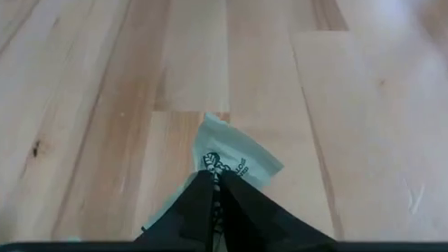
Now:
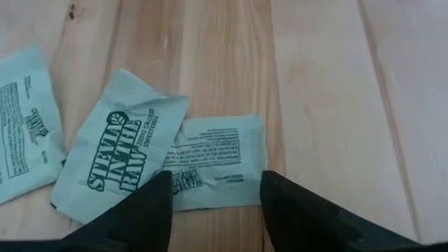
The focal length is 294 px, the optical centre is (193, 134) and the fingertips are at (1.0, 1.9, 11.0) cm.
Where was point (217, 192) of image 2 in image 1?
out of view
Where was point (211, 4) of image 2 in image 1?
[172, 143]
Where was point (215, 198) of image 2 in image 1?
out of view
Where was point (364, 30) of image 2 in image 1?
[321, 176]
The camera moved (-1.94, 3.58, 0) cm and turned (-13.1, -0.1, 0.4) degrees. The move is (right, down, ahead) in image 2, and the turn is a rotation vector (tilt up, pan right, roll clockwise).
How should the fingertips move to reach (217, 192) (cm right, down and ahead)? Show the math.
In image 1: out of view, so can't triangulate
Depth ≈ 11.1 cm
Right of the camera = (x - centre x) * depth / focal length = (217 - 193) * 11.1 / 294 = 0.9 cm
Down from the camera = (y - centre y) * depth / focal length = (192 - 134) * 11.1 / 294 = 2.2 cm
Offset = (right, down, depth) - fingertips = (0.9, 2.2, 11.1) - (1.0, 1.9, 11.0) = (-0.1, 0.3, 0.1) cm
Between the fingers? yes
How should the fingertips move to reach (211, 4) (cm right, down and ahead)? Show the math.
In image 1: (172, 143)
Lens distortion: small
With the camera's turn undone = (172, 143) rotated by (13.1, 0.1, -0.4) degrees = (172, 75)
Disparity in y = 75 - 4 = 71 px
Pixels from centre = 75 - 134 = -59 px
Depth = (focal length * move down - pixels from centre * move ahead) / disparity = (294 * 3.58 - (-59) * 0) / 71 = (1052.52 - 0) / 71 = 1052.52 / 71 = 14.8 cm
Right of the camera = (x - centre x) * depth / focal length = (211 - 193) * 14.8 / 294 = 0.9 cm
Down from the camera = (y - centre y) * depth / focal length = (4 - 134) * 14.8 / 294 = -6.5 cm
Offset = (right, down, depth) - fingertips = (0.9, -6.5, 14.8) - (1.0, 1.9, 11.0) = (-0.1, -8.4, 3.8) cm
Between the fingers? no
